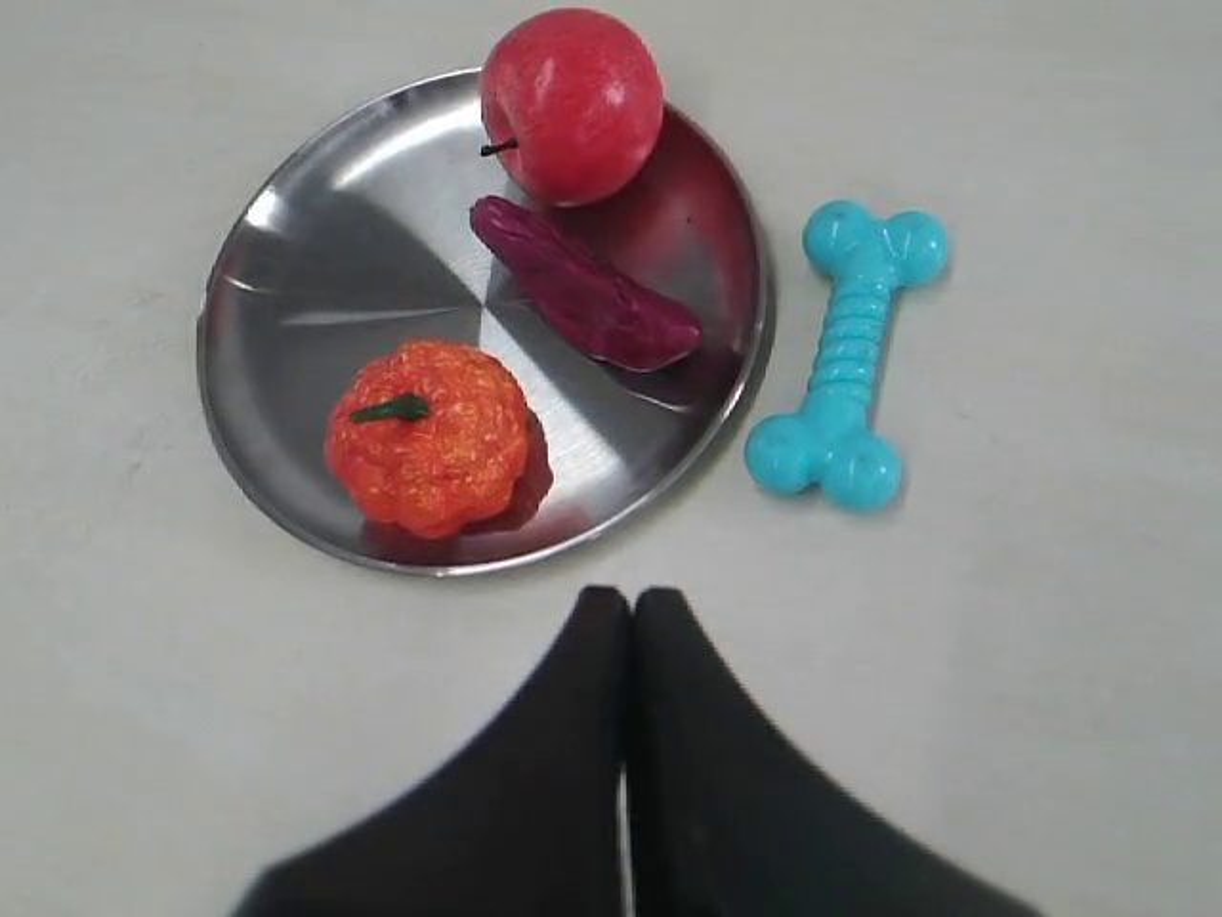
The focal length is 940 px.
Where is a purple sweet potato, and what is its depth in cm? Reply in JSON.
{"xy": [583, 281], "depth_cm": 39.0}
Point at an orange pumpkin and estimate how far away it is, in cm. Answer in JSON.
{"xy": [428, 436], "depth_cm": 35.5}
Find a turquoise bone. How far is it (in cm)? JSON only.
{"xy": [850, 350], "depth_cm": 37.6}
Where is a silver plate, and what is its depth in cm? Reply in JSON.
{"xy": [306, 270], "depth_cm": 45.0}
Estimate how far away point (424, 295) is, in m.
0.440
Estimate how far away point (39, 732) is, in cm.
38.7
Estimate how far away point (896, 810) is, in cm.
32.6
